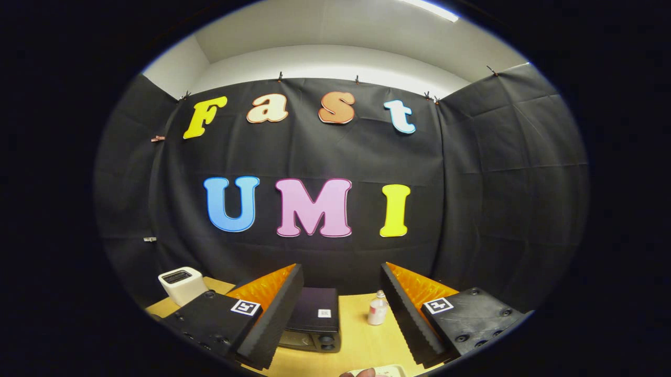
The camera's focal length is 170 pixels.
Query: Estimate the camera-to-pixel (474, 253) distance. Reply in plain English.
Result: 646 millimeters, roughly.
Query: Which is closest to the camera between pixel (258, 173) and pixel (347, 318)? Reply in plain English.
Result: It looks like pixel (347, 318) is nearer.
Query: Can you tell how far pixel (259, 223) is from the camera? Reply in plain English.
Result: Roughly 746 millimeters.
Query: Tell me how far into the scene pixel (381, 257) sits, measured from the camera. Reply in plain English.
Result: It's 819 millimeters away.
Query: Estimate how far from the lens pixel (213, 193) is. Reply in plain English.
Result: I'd say 711 millimeters.
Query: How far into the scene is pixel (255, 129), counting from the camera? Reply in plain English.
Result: 764 millimeters.
